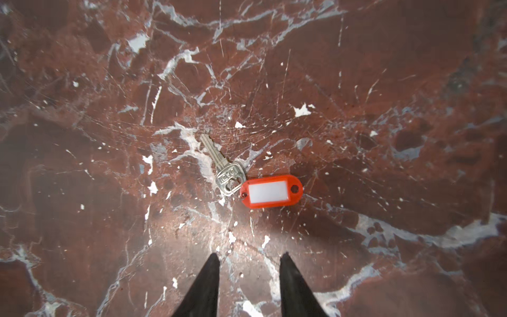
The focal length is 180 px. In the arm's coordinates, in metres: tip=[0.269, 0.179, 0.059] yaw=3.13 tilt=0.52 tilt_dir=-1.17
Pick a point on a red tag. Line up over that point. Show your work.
Red tag: at (277, 190)
Going straight down, the gripper lands at: (259, 226)
Gap right in the image ~ 0.015 m
Gap up in the image ~ 0.028 m
Image right, in the arm's axes = (cos(yaw), sin(yaw)) = (cos(3.13), sin(3.13)) = (-1.000, 0.012)
Image up, in the arm's axes = (-sin(yaw), cos(yaw)) = (-0.012, -1.000)
Move = gap right * image right + gap up * image up = 0.015 * (-1.000, 0.012) + 0.028 * (-0.012, -1.000) = (-0.015, -0.028) m
New position = tip + move = (0.269, 0.179) + (-0.015, -0.028) = (0.254, 0.151) m
Length of the move = sqrt((-0.015)**2 + (-0.028)**2) = 0.032 m
Lined up to begin with (within 0.02 m)? 0.032 >= 0.02, so no
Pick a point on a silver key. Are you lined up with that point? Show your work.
Silver key: at (231, 176)
Going straight down, the gripper lands at: (259, 226)
Gap right in the image ~ -0.022 m
Gap up in the image ~ 0.038 m
Image right, in the arm's axes = (cos(yaw), sin(yaw)) = (cos(3.13), sin(3.13)) = (-1.000, 0.012)
Image up, in the arm's axes = (-sin(yaw), cos(yaw)) = (-0.012, -1.000)
Move = gap right * image right + gap up * image up = -0.022 * (-1.000, 0.012) + 0.038 * (-0.012, -1.000) = (0.022, -0.038) m
New position = tip + move = (0.269, 0.179) + (0.022, -0.038) = (0.291, 0.141) m
Length of the move = sqrt(0.022**2 + (-0.038)**2) = 0.044 m
Lined up (within 0.02 m)? 0.044 >= 0.02, so no
